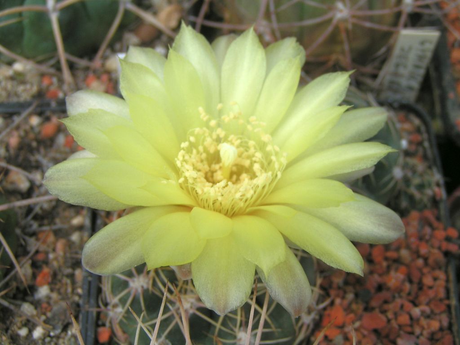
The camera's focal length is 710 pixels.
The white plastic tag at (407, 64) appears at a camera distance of 18.3 centimetres.
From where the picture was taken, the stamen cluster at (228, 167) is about 13.6 centimetres away.
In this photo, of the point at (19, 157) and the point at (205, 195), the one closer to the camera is the point at (205, 195).
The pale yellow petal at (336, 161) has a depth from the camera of 12.4 centimetres.
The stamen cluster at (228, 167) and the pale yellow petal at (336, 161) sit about 2.2 centimetres from each other.
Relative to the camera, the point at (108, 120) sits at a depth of 12.6 centimetres.
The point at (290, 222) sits 12.1 centimetres from the camera.
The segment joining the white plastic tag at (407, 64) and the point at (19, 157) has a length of 10.0 centimetres.
